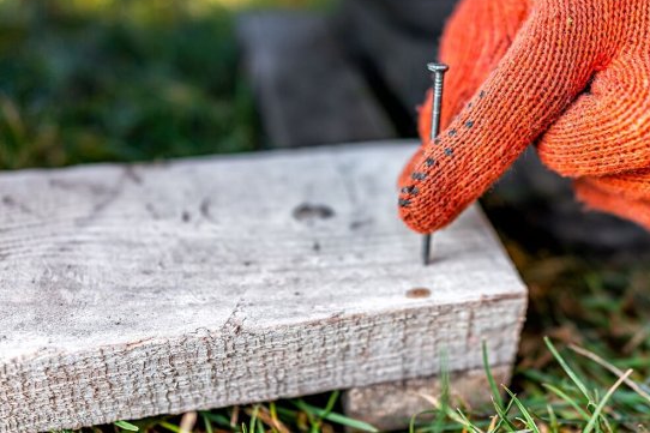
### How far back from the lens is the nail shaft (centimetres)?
44.2 cm.

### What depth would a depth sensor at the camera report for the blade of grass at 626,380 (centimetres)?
47.7 cm.

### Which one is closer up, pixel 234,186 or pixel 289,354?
Pixel 289,354.

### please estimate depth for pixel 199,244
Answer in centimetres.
47.8 cm.

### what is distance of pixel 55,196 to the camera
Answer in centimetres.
49.9 cm.

